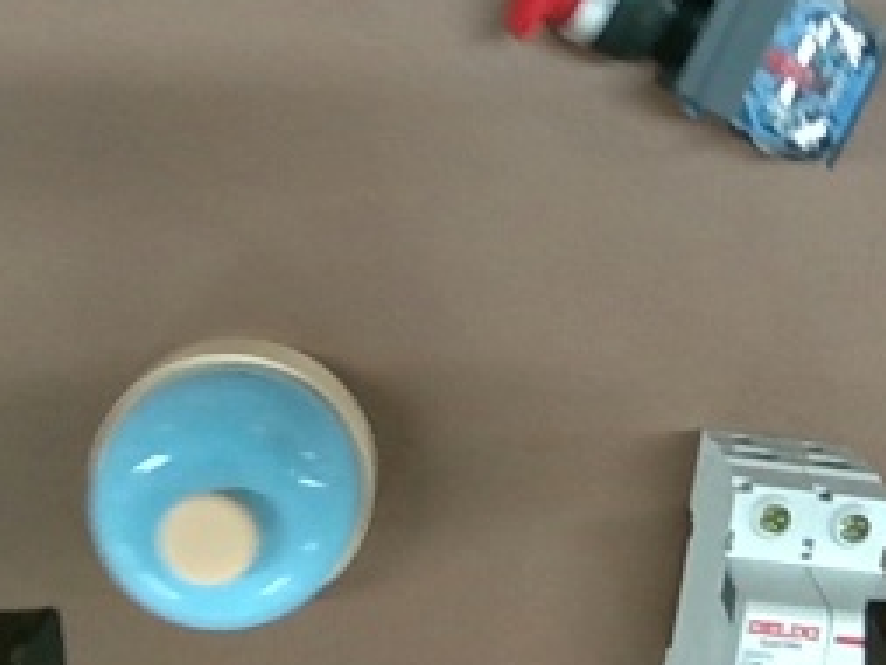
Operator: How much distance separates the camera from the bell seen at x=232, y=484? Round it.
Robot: 29 centimetres, roughly.
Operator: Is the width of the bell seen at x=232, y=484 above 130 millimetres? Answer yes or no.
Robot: No
